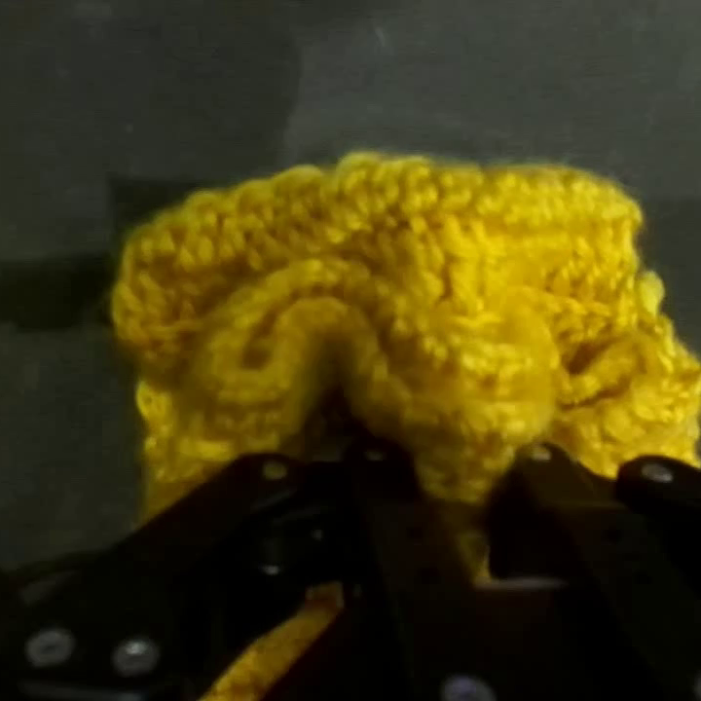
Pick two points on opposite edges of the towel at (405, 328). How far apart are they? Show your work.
Physical span ≈ 11.2 cm
Opposite edges: (118, 340), (667, 319)
Apparent span = √((667 − 118)² + (340 − 319)²) = 549 px
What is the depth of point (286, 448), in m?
0.128
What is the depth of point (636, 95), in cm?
15.4
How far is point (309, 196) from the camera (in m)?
0.133
